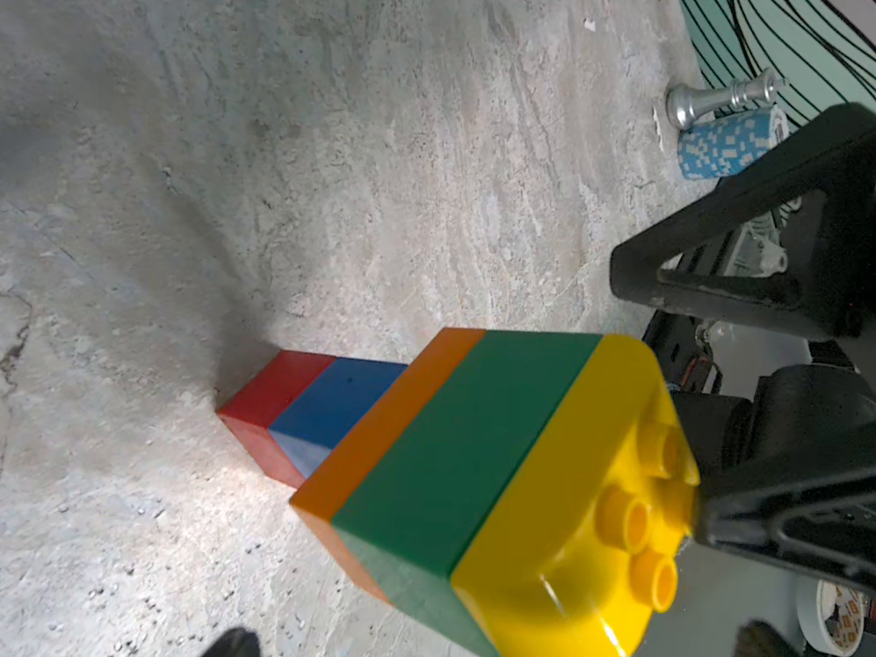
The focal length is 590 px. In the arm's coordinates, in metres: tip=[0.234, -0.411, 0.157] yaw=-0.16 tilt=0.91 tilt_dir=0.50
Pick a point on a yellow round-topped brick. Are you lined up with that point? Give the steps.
Yellow round-topped brick: pixel (563, 577)
Spot straight below the gripper: (445, 617)
Offset right in the image ≈ 0.011 m
Offset up in the image ≈ 0.008 m
Image right, in the arm's axes = (cos(yaw), sin(yaw)) = (cos(-0.16), sin(-0.16)) = (0.987, -0.159)
Image up, in the arm's axes = (-sin(yaw), cos(yaw)) = (0.159, 0.987)
Move = offset right * image right + offset up * image up = 0.011 * (0.987, -0.159) + 0.008 * (0.159, 0.987) = (0.012, 0.006) m
New position = tip + move = (0.234, -0.411) + (0.012, 0.006) = (0.246, -0.405) m
Distance to move = sqrt(0.012^2 + 0.006^2) = 0.013 m
Lined up (within 0.02 m)? 0.013 < 0.02, so yes
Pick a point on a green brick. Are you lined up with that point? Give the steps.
Green brick: pixel (411, 519)
Spot straight below the gripper: (445, 617)
Offset right in the image ≈ 0.005 m, ignoring height (the point only appears left of the landing spot because of the viewpoint)
Offset up in the image ≈ 0.012 m
Image right, in the arm's axes = (cos(yaw), sin(yaw)) = (cos(-0.16), sin(-0.16)) = (0.987, -0.159)
Image up, in the arm's axes = (-sin(yaw), cos(yaw)) = (0.159, 0.987)
Move = offset right * image right + offset up * image up = 0.005 * (0.987, -0.159) + 0.012 * (0.159, 0.987) = (0.007, 0.011) m
New position = tip + move = (0.234, -0.411) + (0.007, 0.011) = (0.241, -0.400) m
Distance to move = sqrt(0.007^2 + 0.011^2) = 0.013 m
Lined up (within 0.02 m)? 0.013 < 0.02, so yes
